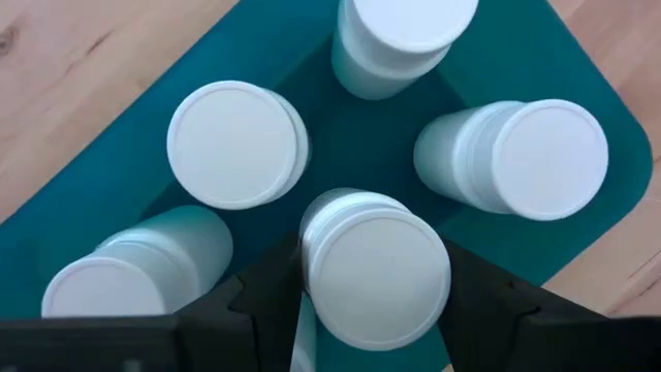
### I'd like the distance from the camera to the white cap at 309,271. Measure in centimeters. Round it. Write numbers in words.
Eight centimetres

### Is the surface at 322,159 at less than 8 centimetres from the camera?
No

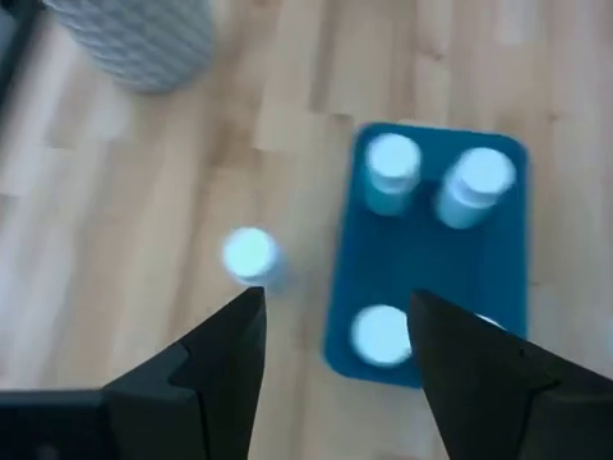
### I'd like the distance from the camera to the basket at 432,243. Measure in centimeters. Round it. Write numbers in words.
Thirty-four centimetres

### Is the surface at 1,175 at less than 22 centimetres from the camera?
No

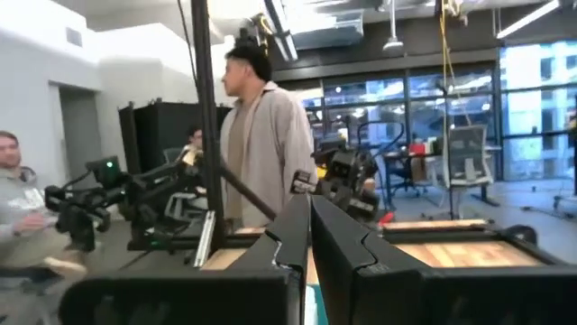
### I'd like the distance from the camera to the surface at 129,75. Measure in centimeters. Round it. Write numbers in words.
Three hundred seventy-five centimetres

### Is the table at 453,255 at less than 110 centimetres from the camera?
Yes

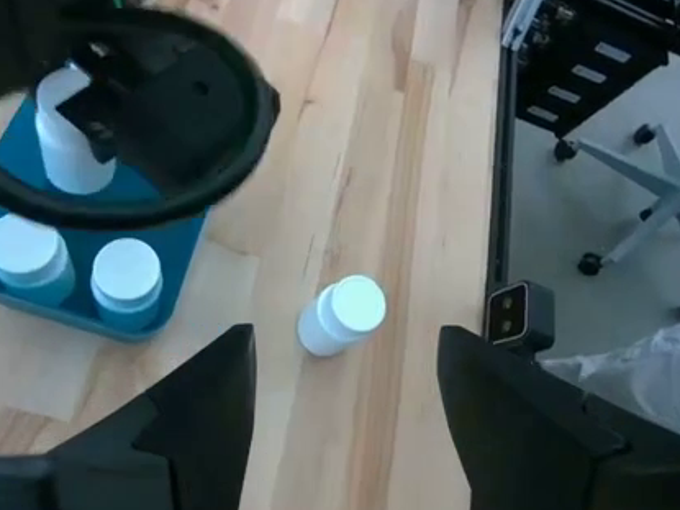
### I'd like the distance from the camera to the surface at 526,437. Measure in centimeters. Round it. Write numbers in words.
Seven centimetres

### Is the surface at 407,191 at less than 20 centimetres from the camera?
No

